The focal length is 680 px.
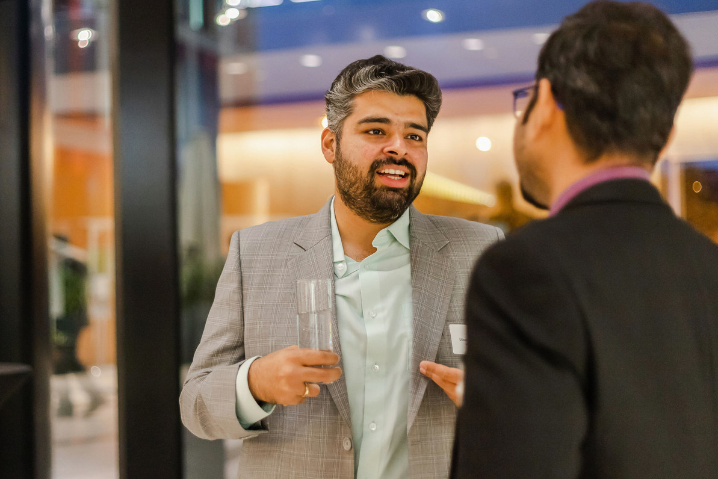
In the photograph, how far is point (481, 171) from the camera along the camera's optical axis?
2735mm

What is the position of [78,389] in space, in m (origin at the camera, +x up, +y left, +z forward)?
(-0.75, 1.41, 3.45)

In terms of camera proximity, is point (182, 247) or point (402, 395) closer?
point (402, 395)

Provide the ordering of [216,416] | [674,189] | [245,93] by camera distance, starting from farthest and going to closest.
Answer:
[245,93], [674,189], [216,416]

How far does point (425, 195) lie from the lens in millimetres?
2767

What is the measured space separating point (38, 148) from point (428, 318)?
8.67ft

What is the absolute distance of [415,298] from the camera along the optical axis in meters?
1.64

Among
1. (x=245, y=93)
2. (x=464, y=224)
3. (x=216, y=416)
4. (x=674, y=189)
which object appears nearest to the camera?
(x=216, y=416)

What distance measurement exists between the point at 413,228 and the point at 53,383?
2.51m

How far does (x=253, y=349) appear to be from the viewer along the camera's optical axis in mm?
1679

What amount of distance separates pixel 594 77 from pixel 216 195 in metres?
2.32

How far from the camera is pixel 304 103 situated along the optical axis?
293 centimetres

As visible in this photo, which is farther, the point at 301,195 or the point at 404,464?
the point at 301,195

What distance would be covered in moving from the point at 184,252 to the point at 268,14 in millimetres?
1115

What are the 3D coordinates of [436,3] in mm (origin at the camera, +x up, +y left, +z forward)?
(986, -325, 2845)

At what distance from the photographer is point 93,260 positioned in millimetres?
3466

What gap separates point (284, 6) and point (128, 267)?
1.32 metres

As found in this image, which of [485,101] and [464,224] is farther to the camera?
[485,101]

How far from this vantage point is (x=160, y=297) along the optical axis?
287cm

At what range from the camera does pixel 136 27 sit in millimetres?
2857

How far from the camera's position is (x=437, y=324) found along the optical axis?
5.37ft

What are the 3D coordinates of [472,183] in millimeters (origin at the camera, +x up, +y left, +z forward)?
(224, -455, 2742)

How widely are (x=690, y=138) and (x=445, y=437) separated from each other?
1.59m
